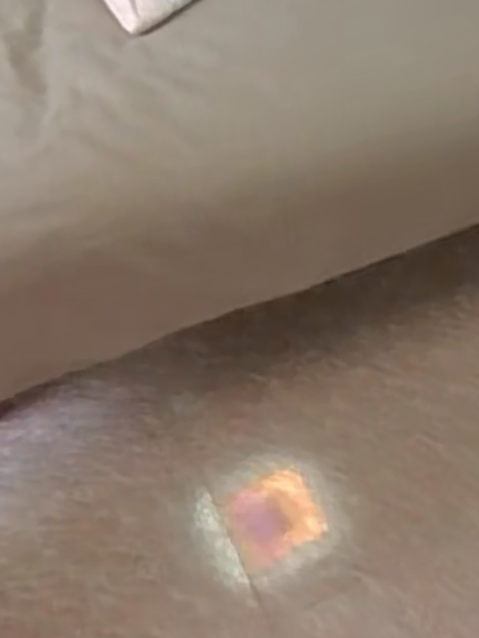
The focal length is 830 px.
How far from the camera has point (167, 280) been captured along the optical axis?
0.816 metres

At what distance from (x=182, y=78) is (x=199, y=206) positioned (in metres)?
0.138

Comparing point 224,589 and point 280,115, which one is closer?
point 280,115

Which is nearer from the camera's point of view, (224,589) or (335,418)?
(224,589)

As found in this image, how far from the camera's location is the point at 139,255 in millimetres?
780

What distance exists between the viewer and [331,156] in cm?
84.9

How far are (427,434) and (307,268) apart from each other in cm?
40.8

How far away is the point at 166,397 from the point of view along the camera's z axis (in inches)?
46.65

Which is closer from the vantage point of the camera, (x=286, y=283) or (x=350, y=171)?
(x=350, y=171)

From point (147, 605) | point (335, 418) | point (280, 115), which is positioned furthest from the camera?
point (335, 418)

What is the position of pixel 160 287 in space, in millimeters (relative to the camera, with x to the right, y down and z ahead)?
(-78, -32, 823)

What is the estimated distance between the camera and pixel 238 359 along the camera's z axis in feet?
4.013

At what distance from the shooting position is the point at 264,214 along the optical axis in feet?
2.662

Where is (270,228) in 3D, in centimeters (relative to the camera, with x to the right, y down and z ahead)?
(3.0, -9.0, 81.9)

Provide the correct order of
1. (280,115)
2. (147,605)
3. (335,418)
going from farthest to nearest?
(335,418), (147,605), (280,115)

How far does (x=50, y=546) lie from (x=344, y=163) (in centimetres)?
61.9

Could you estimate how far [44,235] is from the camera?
2.386 feet

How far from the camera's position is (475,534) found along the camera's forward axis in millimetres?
1158

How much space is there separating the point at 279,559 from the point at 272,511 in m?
0.061

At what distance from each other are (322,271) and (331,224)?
0.317 feet

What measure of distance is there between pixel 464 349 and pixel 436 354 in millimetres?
44

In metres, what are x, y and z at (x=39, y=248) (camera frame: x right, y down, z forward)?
(-0.178, -0.063, 0.734)

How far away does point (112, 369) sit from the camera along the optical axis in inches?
46.33
